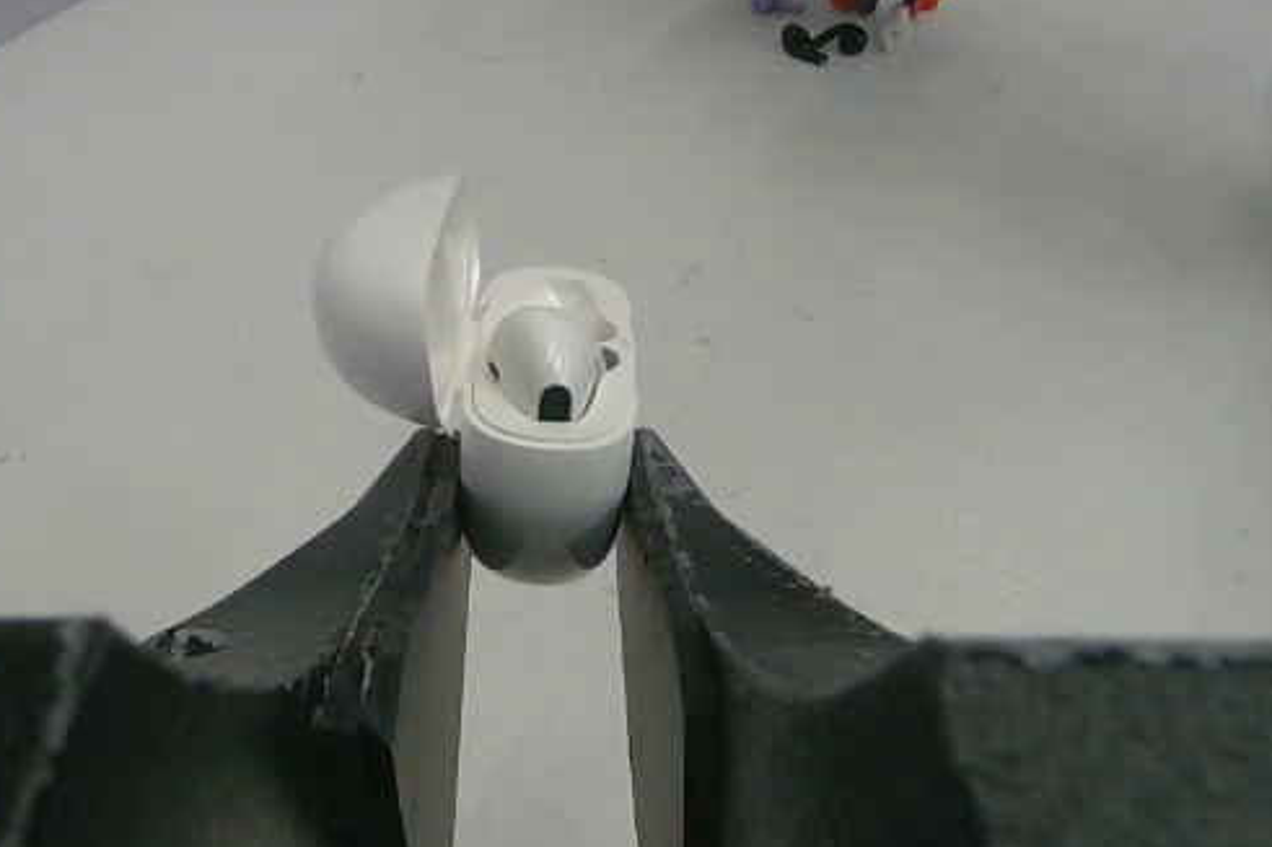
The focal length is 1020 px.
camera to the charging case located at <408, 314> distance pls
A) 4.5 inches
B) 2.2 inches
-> A)
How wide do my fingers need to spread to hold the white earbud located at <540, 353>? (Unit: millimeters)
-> 14 millimeters
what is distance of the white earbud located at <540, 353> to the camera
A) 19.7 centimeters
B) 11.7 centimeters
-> B)
